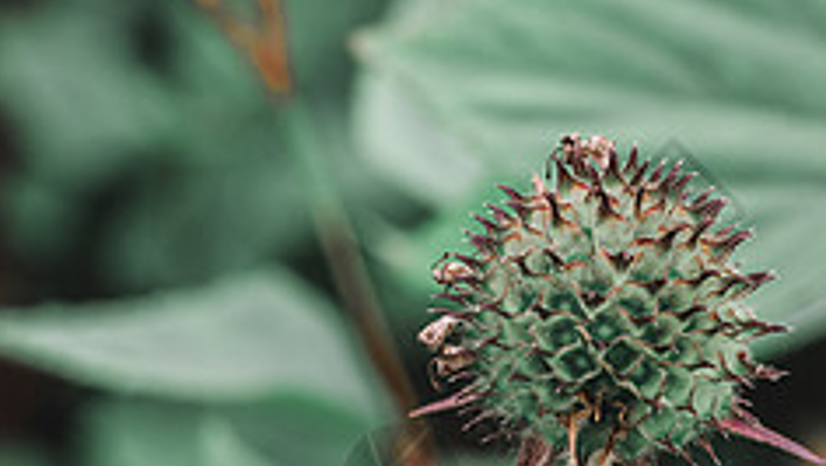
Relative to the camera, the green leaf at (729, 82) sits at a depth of 0.22 m.
